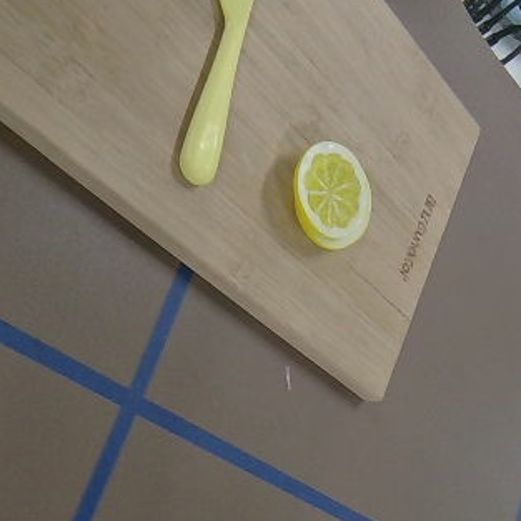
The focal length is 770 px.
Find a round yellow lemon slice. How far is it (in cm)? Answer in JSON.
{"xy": [332, 190], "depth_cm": 46.7}
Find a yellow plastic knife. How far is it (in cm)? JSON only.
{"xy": [202, 147], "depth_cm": 41.5}
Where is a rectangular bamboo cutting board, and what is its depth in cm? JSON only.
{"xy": [89, 57], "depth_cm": 37.8}
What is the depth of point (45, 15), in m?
0.36
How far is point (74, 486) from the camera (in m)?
0.39
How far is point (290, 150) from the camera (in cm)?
46.8
